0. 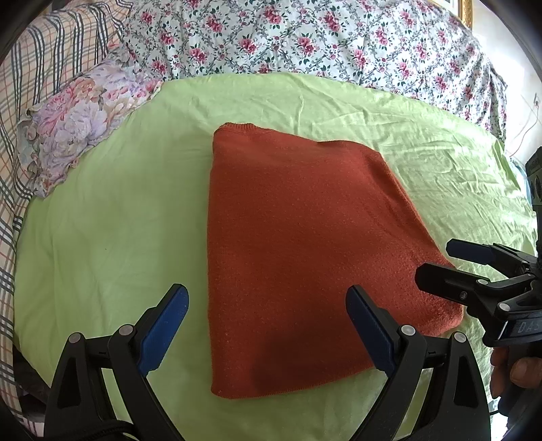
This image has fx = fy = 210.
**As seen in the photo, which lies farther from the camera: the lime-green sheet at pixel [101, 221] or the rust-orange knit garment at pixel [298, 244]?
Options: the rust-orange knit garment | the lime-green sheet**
the lime-green sheet

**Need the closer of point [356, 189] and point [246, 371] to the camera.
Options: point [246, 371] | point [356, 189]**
point [246, 371]

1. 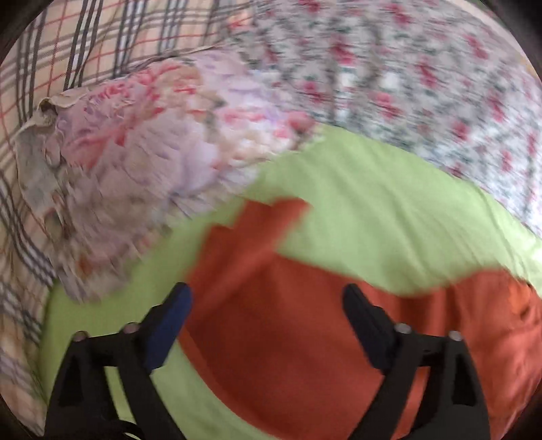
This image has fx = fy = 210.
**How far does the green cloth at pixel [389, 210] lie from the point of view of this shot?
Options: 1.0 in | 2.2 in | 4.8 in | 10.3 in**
10.3 in

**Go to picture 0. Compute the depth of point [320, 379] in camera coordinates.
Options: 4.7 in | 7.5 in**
4.7 in

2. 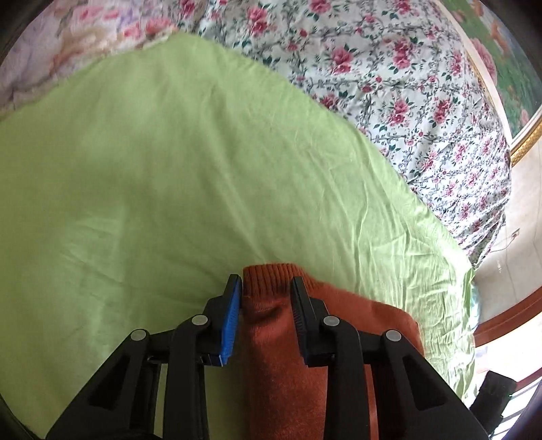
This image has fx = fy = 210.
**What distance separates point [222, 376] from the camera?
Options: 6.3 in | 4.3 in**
4.3 in

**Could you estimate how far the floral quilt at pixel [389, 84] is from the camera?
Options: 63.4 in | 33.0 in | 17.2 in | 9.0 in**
9.0 in

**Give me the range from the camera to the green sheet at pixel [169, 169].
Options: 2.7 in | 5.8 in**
5.8 in

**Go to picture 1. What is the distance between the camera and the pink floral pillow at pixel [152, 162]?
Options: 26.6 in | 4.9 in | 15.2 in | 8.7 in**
8.7 in

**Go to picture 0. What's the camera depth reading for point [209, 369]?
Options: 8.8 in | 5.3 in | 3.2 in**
5.3 in

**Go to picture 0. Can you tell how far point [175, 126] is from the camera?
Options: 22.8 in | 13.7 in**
13.7 in

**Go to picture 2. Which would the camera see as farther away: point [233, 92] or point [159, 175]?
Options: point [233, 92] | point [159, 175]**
point [233, 92]

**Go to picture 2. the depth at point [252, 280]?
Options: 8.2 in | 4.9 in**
4.9 in

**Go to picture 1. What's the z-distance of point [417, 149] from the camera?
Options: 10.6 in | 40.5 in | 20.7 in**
10.6 in

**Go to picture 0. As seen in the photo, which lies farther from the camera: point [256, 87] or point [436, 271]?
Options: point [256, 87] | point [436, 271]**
point [256, 87]

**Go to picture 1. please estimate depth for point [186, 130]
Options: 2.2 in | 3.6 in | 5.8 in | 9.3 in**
9.3 in

